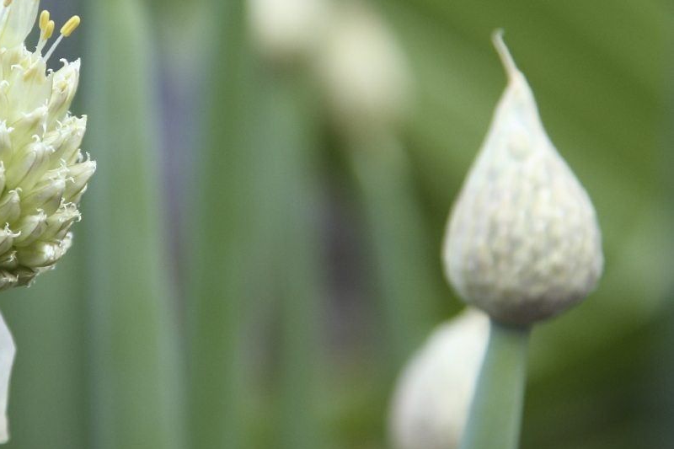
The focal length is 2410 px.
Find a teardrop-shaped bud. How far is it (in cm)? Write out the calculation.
Location: (522, 221)
Edge pixels: (500, 34), (528, 323)
Apparent size = sqrt((528 - 500)^2 + (323 - 34)^2) = 290 px
Actual size ≈ 3.7 cm
Depth = focal length * actual size / apparent size = 2410 * 3.7 / 290 = 30.7 cm
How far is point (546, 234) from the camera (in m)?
0.306
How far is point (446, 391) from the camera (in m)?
0.362
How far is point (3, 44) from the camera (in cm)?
27.9
